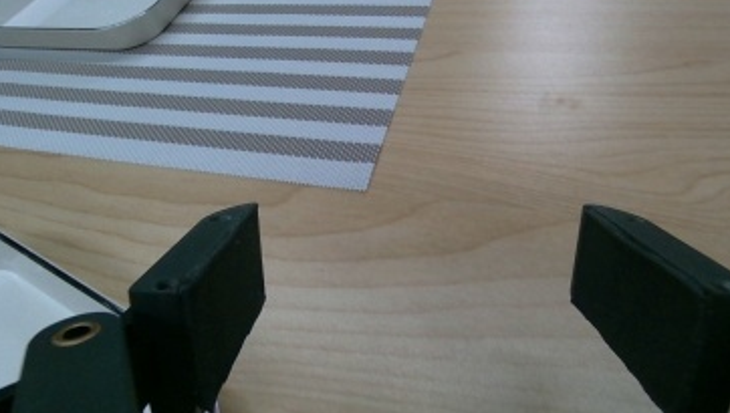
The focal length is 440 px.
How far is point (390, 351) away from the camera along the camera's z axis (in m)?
0.140

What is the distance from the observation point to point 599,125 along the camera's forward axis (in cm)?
17.8

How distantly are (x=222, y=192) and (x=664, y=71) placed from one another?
0.203 meters

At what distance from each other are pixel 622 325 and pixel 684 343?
0.047 feet

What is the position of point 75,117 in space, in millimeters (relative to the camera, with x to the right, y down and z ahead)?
(-159, -49, 246)

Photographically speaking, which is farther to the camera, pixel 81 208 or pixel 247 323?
pixel 81 208

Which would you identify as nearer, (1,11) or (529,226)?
(529,226)

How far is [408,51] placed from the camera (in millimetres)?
230

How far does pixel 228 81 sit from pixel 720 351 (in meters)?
0.237

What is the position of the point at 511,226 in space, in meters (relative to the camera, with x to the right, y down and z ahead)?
(0.053, 0.007, 0.158)

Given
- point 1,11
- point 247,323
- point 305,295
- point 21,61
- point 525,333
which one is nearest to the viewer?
point 247,323

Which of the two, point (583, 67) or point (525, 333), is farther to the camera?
point (583, 67)

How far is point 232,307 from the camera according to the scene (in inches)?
3.24

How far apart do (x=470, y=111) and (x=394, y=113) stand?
35 mm

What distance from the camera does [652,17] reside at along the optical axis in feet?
0.698

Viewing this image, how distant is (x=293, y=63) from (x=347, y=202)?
10.5cm

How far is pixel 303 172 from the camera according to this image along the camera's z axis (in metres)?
0.192

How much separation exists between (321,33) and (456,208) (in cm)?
14.7

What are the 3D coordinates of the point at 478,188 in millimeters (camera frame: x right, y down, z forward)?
(45, -7, 171)

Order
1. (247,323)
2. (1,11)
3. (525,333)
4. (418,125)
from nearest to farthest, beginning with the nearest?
(247,323) < (525,333) < (418,125) < (1,11)

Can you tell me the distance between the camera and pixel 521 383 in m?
0.127

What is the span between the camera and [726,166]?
0.514 ft

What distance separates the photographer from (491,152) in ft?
0.592
